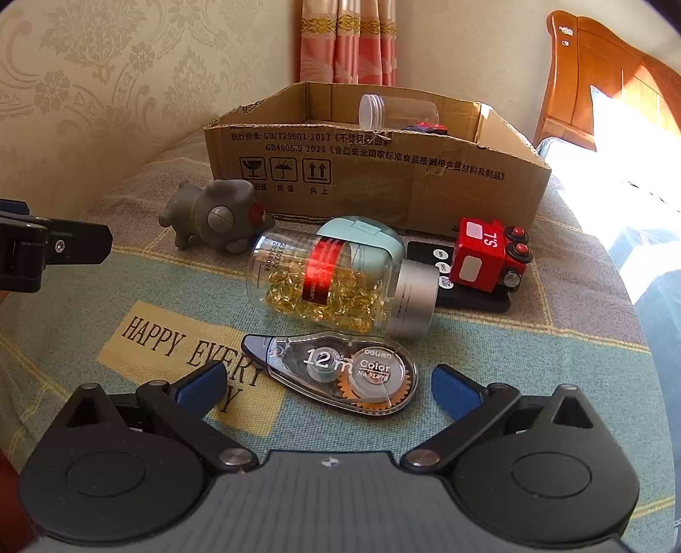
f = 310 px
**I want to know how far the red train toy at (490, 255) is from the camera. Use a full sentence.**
The depth of the red train toy at (490, 255) is 162 mm.

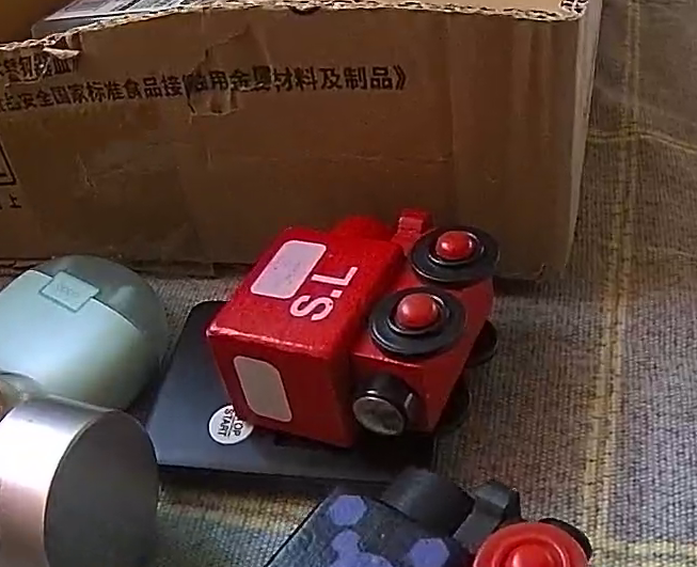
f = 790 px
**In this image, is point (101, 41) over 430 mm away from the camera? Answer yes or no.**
No.

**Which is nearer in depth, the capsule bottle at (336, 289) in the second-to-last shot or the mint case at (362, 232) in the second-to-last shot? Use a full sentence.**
Of the capsule bottle at (336, 289) in the second-to-last shot and the mint case at (362, 232) in the second-to-last shot, the one in front from the camera's view is the capsule bottle.

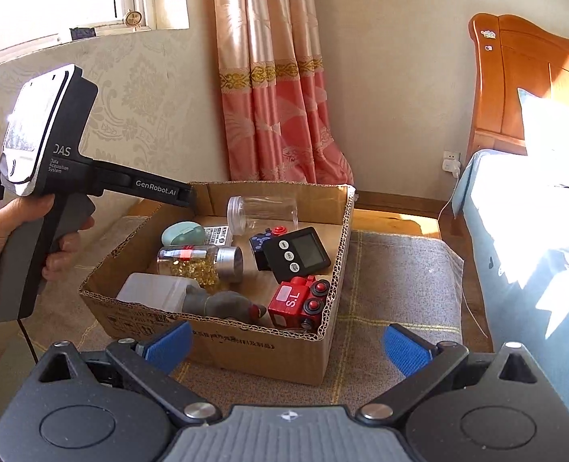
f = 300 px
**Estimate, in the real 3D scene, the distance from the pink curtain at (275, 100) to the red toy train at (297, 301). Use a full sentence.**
Measured in 3D, the distance from the pink curtain at (275, 100) to the red toy train at (297, 301) is 749 mm.

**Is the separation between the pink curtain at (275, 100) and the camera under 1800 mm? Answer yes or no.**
Yes.

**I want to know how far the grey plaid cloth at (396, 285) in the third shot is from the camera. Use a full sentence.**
Along the camera's viewing axis, the grey plaid cloth at (396, 285) in the third shot is 332 mm out.

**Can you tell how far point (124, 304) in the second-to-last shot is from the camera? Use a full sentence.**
The range from the camera to point (124, 304) in the second-to-last shot is 195 mm.

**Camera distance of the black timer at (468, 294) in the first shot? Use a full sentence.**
Judging by eye, the black timer at (468, 294) in the first shot is 180 mm from the camera.

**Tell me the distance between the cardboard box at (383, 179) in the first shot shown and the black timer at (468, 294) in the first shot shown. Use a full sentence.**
Between the cardboard box at (383, 179) in the first shot shown and the black timer at (468, 294) in the first shot shown, the distance is 93 mm.

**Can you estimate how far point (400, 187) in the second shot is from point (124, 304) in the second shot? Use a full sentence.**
The distance from point (124, 304) in the second shot to point (400, 187) in the second shot is 74 mm.

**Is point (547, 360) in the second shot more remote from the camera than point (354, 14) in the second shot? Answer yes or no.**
Yes.

